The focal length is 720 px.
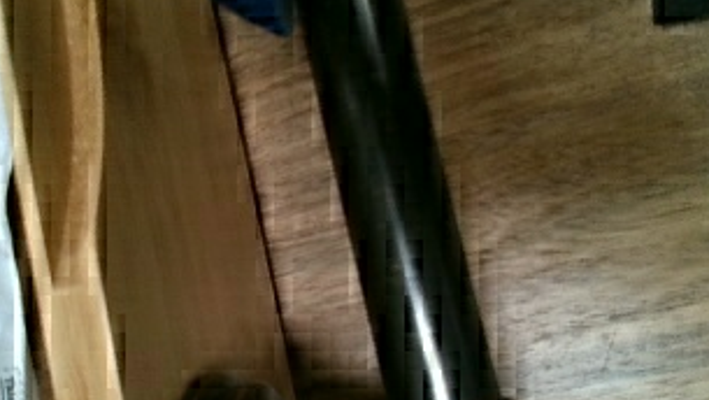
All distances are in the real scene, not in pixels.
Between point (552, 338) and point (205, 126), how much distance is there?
11.1 centimetres

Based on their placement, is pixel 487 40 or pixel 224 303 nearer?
pixel 224 303

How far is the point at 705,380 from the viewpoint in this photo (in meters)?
0.19

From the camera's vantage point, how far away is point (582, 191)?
0.656 feet

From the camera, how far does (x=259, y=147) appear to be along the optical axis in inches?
8.63

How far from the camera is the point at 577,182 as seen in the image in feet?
0.66

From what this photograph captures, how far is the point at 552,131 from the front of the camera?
7.98 inches

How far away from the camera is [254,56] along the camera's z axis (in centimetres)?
22.2

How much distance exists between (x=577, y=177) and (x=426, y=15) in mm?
64

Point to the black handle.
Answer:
[398, 231]

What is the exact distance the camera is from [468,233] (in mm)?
205

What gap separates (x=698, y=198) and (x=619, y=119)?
1.15 inches

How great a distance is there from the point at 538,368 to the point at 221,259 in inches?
3.60

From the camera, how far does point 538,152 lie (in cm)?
20.3

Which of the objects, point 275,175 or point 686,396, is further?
point 275,175

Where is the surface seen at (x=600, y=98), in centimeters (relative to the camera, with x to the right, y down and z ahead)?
(6.8, -2.8, 20.1)

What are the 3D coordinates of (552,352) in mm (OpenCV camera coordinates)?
(54, 42, 199)
